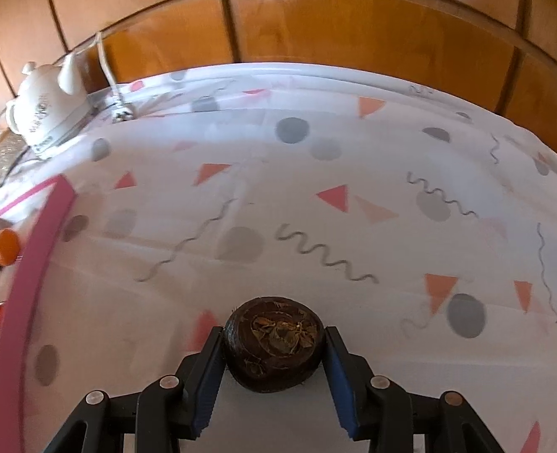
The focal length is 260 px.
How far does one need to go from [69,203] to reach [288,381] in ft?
0.849

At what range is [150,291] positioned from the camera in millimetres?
143

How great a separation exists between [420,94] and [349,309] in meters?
0.299

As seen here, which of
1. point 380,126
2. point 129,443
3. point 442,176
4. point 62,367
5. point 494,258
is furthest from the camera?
point 380,126

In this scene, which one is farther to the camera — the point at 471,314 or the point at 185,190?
the point at 185,190

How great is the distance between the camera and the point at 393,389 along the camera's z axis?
62 mm

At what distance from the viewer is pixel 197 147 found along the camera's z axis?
23.4 cm

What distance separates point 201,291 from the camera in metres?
0.142

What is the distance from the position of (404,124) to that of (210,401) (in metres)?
0.251

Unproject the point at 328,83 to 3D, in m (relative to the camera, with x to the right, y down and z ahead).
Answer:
(0.059, -0.175, 0.276)

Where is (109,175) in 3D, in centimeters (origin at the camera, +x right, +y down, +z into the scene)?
(-17.2, -5.8, 22.2)

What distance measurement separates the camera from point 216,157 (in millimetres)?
221

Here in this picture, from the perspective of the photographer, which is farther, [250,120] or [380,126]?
[250,120]

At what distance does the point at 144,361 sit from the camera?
0.115m

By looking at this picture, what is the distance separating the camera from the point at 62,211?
0.187 m

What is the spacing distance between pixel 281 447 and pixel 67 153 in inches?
15.13

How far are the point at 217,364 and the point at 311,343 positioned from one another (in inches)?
1.51

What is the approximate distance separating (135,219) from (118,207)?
0.029 metres

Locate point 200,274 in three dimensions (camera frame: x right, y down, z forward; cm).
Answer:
(-4.7, 2.8, 15.0)

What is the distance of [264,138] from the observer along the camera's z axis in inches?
9.08

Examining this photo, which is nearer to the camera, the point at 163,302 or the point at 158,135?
the point at 163,302

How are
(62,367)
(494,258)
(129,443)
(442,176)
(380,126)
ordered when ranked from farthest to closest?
1. (380,126)
2. (442,176)
3. (494,258)
4. (62,367)
5. (129,443)

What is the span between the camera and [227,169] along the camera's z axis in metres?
0.210
